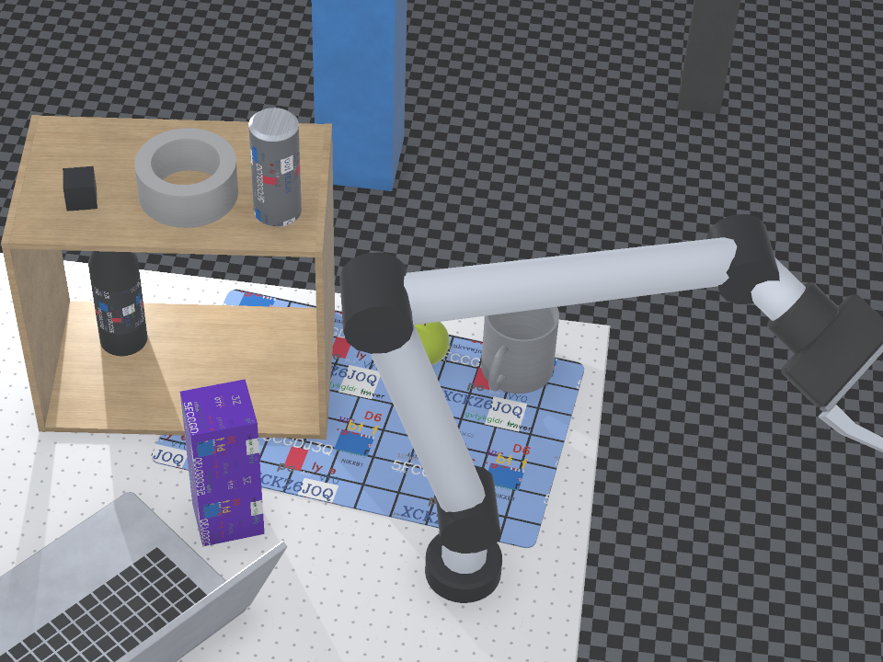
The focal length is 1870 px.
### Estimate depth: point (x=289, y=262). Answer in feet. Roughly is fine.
Looks like 12 feet.

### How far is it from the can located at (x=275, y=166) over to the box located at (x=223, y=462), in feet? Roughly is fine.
Close to 1 foot.

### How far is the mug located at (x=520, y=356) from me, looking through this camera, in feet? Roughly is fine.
8 feet from the camera.

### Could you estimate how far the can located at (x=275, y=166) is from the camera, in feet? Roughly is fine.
Depth: 7 feet.

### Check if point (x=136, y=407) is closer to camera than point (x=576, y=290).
No

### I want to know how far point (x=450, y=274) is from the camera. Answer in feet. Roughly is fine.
The camera is 6 feet from point (x=450, y=274).

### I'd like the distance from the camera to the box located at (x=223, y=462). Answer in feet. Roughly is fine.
The depth is 7 feet.

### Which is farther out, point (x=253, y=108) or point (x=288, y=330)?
Point (x=253, y=108) is farther.

